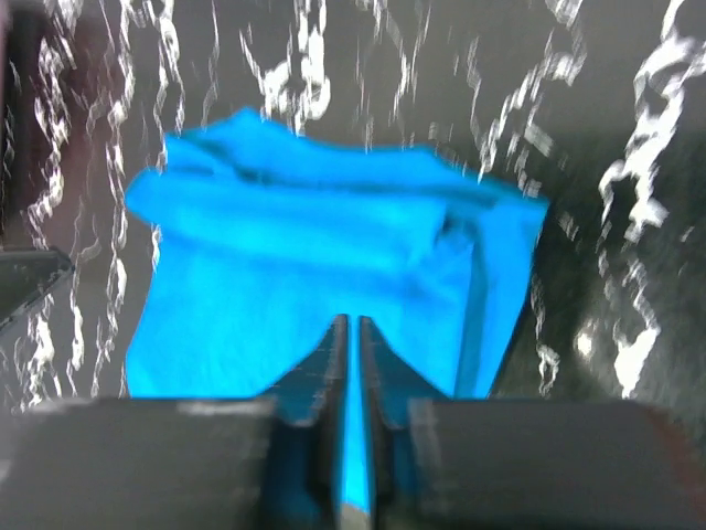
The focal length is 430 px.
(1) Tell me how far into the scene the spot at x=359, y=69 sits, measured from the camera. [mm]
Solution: approx. 265mm
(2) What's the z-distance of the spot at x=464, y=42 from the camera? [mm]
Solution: approx. 237mm
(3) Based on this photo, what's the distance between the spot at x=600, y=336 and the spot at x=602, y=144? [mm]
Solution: approx. 94mm
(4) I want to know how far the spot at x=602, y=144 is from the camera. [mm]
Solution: approx. 209mm
